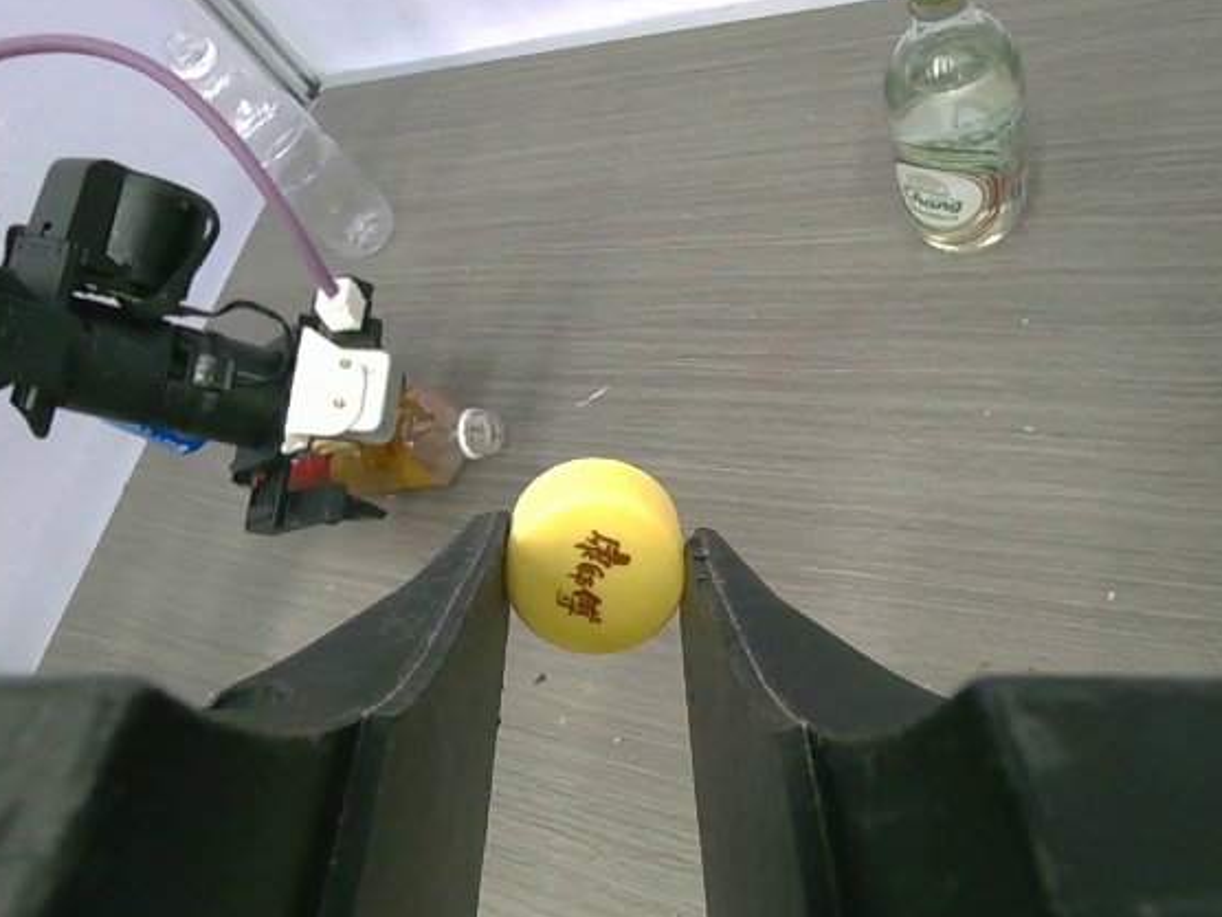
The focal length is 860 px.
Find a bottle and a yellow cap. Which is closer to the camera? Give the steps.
Bottle: pixel (954, 91), depth ≈ 39.7 cm
Yellow cap: pixel (594, 568), depth ≈ 13.2 cm
Comparison: 13.2 < 39.7
Closer: yellow cap
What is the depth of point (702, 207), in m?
0.587
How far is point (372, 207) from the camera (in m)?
0.698
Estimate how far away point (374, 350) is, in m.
0.416
